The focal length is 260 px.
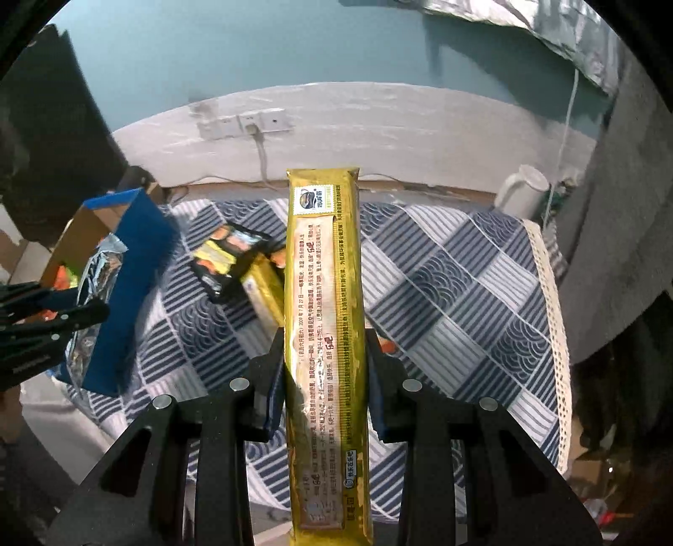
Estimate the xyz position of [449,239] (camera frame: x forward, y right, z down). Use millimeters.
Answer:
(350, 183, -48)

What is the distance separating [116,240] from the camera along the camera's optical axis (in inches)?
6.86

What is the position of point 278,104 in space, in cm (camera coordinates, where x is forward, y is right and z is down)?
(68.9, -14.7, -52.8)

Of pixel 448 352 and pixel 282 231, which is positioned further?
pixel 282 231

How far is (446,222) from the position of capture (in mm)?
356

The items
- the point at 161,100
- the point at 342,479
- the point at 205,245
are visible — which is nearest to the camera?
the point at 342,479

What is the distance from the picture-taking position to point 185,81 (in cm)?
59.7

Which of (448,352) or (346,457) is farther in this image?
(448,352)

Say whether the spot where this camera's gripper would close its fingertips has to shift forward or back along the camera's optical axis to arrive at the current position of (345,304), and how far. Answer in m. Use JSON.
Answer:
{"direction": "back", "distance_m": 0.029}

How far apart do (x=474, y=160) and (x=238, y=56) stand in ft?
2.748

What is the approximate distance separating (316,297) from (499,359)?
0.957ft

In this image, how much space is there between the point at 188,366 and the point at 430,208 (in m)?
0.407

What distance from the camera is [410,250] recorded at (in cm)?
35.2

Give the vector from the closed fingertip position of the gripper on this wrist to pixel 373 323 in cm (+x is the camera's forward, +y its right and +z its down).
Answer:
(18.3, 5.8, 2.7)

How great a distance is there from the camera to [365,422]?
0.087m

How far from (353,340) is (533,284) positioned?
0.349 m

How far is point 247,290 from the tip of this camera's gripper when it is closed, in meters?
0.198

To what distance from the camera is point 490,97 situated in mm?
524

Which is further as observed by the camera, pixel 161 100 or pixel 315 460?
pixel 161 100

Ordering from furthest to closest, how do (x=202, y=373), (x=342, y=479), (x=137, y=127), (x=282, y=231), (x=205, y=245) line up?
1. (x=137, y=127)
2. (x=282, y=231)
3. (x=205, y=245)
4. (x=202, y=373)
5. (x=342, y=479)

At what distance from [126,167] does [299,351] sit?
4.484 feet

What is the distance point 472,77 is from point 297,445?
85.6 cm

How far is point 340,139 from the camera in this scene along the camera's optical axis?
0.781 m

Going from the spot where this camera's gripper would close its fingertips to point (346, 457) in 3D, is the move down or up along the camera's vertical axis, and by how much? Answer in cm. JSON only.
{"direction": "down", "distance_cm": 3.3}

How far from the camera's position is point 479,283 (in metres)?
0.316

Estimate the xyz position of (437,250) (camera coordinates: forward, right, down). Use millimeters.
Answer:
(347, 161, -31)

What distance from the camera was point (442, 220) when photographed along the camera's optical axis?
0.357 m
